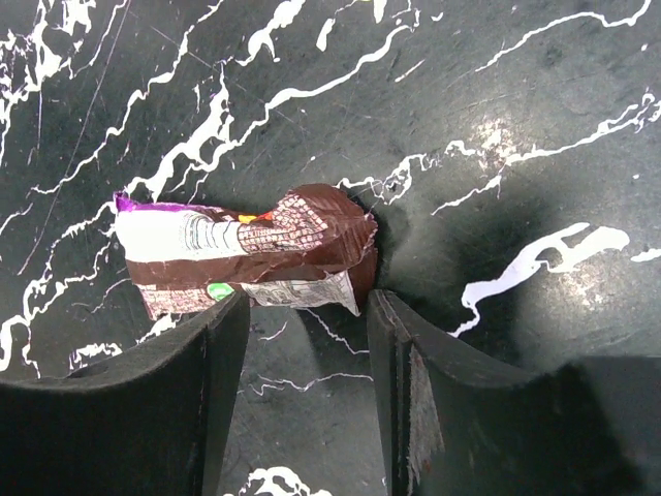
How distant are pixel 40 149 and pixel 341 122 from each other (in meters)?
0.180

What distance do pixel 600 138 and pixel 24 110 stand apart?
27.8cm

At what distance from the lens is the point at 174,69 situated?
180 mm

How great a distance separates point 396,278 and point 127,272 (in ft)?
0.459

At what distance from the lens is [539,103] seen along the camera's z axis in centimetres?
12.5

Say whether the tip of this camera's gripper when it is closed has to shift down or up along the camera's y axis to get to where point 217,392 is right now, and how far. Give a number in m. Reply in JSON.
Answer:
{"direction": "down", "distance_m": 0.020}

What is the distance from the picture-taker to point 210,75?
0.568 ft

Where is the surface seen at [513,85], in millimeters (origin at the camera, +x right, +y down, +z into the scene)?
(58, -53, 127)

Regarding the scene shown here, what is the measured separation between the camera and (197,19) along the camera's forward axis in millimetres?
172

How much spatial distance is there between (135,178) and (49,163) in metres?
0.067

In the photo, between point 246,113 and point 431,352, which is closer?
point 431,352

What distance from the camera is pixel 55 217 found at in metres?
0.225

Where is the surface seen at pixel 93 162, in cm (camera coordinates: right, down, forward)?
(-12.3, -4.6, 20.8)

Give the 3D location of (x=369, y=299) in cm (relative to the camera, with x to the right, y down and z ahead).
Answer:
(1.3, 1.7, 14.4)

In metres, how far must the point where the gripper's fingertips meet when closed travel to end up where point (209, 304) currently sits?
0.038

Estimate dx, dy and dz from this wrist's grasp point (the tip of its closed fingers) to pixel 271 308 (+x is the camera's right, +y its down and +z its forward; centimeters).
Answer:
(-1.8, 0.7, 2.5)

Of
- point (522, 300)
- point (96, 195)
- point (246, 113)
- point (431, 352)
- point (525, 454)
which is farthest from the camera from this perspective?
point (96, 195)

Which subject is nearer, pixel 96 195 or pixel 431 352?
pixel 431 352

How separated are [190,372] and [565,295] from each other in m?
0.113

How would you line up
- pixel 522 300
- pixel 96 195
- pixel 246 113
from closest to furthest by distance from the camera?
pixel 522 300
pixel 246 113
pixel 96 195

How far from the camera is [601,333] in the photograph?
0.411ft

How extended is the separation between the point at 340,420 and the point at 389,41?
0.478 feet

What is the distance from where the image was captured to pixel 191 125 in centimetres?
18.0

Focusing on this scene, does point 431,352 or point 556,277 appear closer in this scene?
point 431,352

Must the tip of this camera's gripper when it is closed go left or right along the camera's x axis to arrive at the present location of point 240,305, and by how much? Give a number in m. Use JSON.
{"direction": "left", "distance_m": 0.022}

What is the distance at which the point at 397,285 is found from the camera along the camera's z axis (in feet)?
0.493

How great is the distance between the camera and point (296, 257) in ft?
0.435
